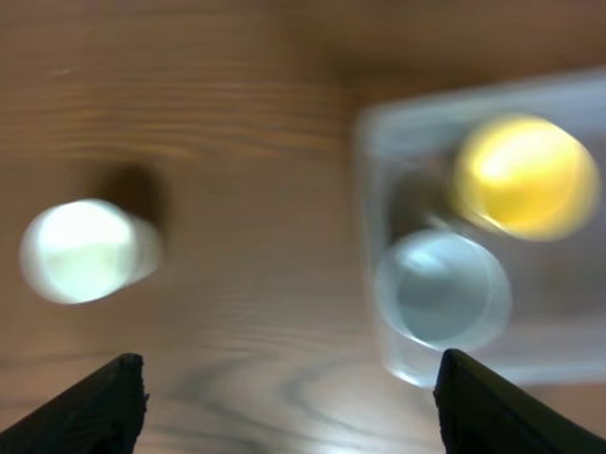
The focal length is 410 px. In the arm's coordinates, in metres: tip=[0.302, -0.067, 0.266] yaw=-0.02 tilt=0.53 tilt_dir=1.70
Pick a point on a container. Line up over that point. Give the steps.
Container: at (380, 126)
Spot straight below the gripper: (306, 286)
Error right in the image ≈ 0.066 m
Error up in the image ≈ 0.145 m
Image right, in the arm's axes = (cos(yaw), sin(yaw)) = (cos(-0.02), sin(-0.02)) = (1.000, -0.020)
Image up, in the arm's axes = (-sin(yaw), cos(yaw)) = (0.020, 1.000)
Move = error right × image right + error up × image up = 0.066 × (1.000, -0.020) + 0.145 × (0.020, 1.000) = (0.069, 0.144) m
Target = tip + move = (0.302, -0.067) + (0.069, 0.144) = (0.371, 0.077) m
Distance to move = √(0.069² + 0.144²) = 0.160 m
Lined up before the move (within 0.02 m)? 0.160 ≥ 0.02, so no
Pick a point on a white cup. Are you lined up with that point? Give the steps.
White cup: at (83, 250)
Spot straight below the gripper: (306, 286)
Error right in the image ≈ -0.178 m
Error up in the image ≈ 0.029 m
Image right, in the arm's axes = (cos(yaw), sin(yaw)) = (cos(-0.02), sin(-0.02)) = (1.000, -0.020)
Image up, in the arm's axes = (-sin(yaw), cos(yaw)) = (0.020, 1.000)
Move = error right × image right + error up × image up = -0.178 × (1.000, -0.020) + 0.029 × (0.020, 1.000) = (-0.177, 0.033) m
Target = tip + move = (0.302, -0.067) + (-0.177, 0.033) = (0.125, -0.034) m
Distance to move = √((-0.177)² + 0.033²) = 0.180 m
Lined up (within 0.02 m)? 0.180 ≥ 0.02, so no
